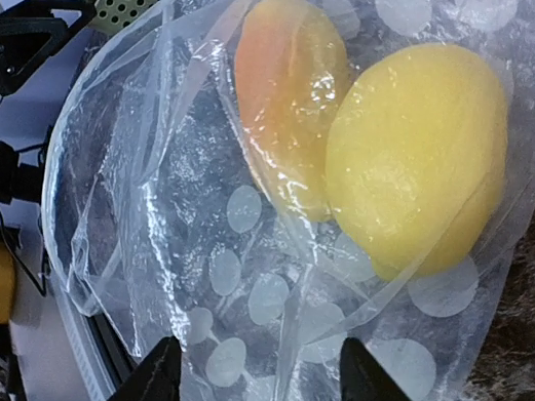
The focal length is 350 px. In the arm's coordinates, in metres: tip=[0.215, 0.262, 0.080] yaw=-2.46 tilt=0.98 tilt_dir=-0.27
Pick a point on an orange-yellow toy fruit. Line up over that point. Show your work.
Orange-yellow toy fruit: pixel (416, 160)
Going straight down, the gripper lands at: (354, 329)
Gap right in the image ≈ 0.044 m
Gap up in the image ≈ 0.054 m
Image right, in the arm's axes = (cos(yaw), sin(yaw)) = (cos(-2.46), sin(-2.46)) = (-0.777, -0.630)
Image up, in the arm's axes = (-sin(yaw), cos(yaw)) = (0.630, -0.777)
Move = gap right × image right + gap up × image up = 0.044 × (-0.777, -0.630) + 0.054 × (0.630, -0.777) = (0.000, -0.070) m
Goal = tip + move = (0.215, 0.262) + (0.000, -0.070) = (0.215, 0.192) m
Distance to move = √(0.000² + (-0.070)²) = 0.070 m
Lined up before moving (within 0.02 m)? 0.070 ≥ 0.02, so no
